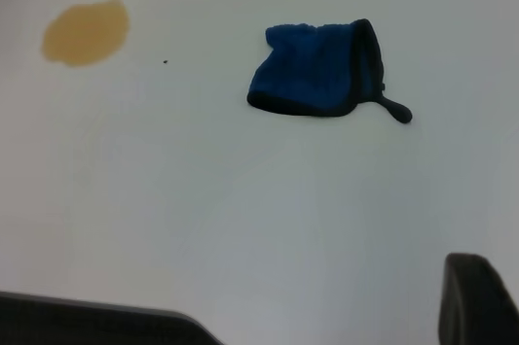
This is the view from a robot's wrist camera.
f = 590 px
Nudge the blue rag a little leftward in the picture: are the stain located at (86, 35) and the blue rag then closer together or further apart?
closer together
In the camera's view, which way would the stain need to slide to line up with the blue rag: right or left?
right
